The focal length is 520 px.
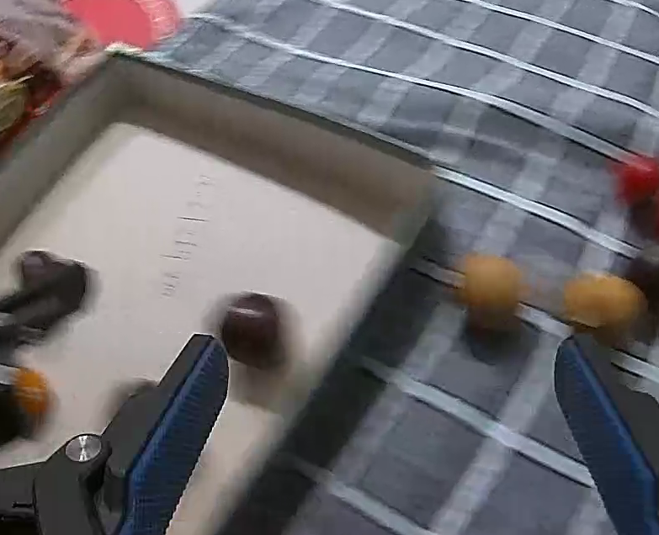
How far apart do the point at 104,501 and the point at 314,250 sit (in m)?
0.145

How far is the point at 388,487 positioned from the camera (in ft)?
0.528

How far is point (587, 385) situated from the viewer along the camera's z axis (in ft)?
0.302

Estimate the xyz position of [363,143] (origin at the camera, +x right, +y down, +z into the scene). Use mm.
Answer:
(13, -47, 194)

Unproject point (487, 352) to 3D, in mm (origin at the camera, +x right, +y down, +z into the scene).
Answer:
(55, 31, 175)

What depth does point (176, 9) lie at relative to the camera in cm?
71.0

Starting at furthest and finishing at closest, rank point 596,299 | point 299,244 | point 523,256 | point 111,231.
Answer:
1. point 111,231
2. point 299,244
3. point 523,256
4. point 596,299

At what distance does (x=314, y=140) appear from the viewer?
0.209 m

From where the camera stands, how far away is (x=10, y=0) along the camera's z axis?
0.510 metres

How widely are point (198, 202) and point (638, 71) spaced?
231 mm

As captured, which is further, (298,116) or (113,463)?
(298,116)

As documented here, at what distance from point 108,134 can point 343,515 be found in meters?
0.233

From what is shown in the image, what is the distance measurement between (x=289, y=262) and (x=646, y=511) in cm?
16.3

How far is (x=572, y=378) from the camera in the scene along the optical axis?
0.099 metres

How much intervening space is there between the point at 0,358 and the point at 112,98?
0.205 m

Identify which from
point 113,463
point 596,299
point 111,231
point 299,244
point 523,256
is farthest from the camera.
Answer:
point 111,231

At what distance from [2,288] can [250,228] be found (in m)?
0.145

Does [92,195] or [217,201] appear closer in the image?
[217,201]

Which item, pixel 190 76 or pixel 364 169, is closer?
pixel 364 169

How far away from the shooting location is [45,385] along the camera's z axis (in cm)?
19.2

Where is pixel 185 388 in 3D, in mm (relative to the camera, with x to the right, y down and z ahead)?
(-29, 24, 98)

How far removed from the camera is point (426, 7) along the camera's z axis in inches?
10.84

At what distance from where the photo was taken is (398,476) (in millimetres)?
162
